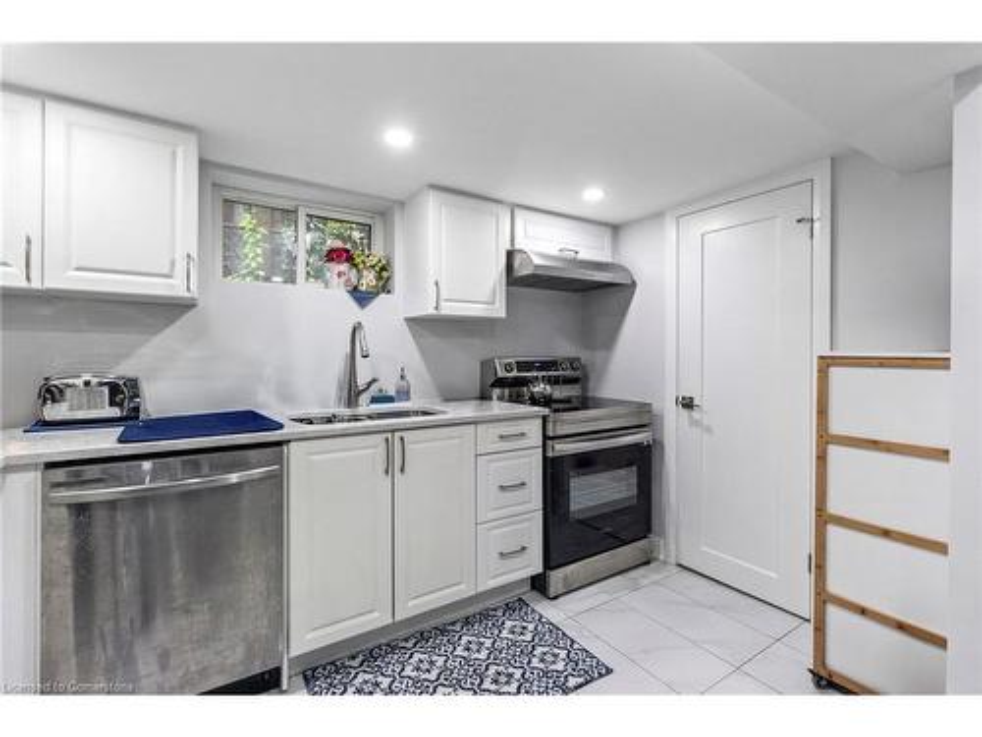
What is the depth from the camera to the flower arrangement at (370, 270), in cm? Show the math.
Edge pixels: (372, 251), (372, 293)
Physical size parallel to the image plane ≈ 23.4 cm
Apparent size = 293 − 251 = 42 px
Focal length ≈ 470 px
Distance = focal length × physical size ÷ apparent size = 470 × 23.4 ÷ 42 = 261.9 cm
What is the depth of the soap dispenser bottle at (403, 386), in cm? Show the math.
Edge pixels: (402, 366), (402, 402)
Physical size parallel to the image plane ≈ 20.7 cm
Apparent size = 402 − 366 = 36 px
Distance = focal length × physical size ÷ apparent size = 470 × 20.7 ÷ 36 = 270.2 cm
